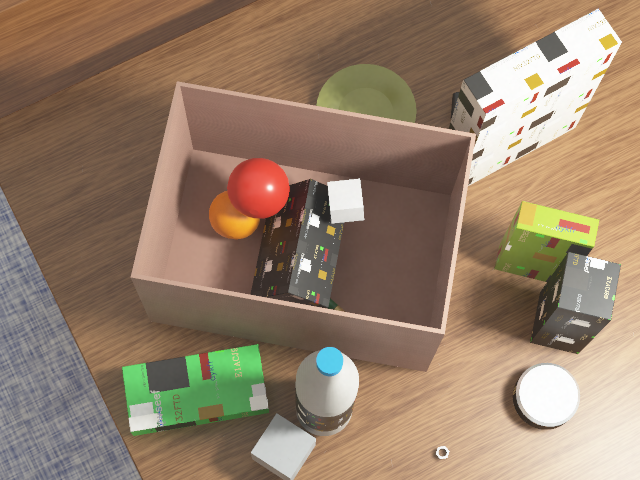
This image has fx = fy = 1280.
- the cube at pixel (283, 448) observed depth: 163 centimeters
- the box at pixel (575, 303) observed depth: 156 centimeters
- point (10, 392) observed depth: 250 centimeters
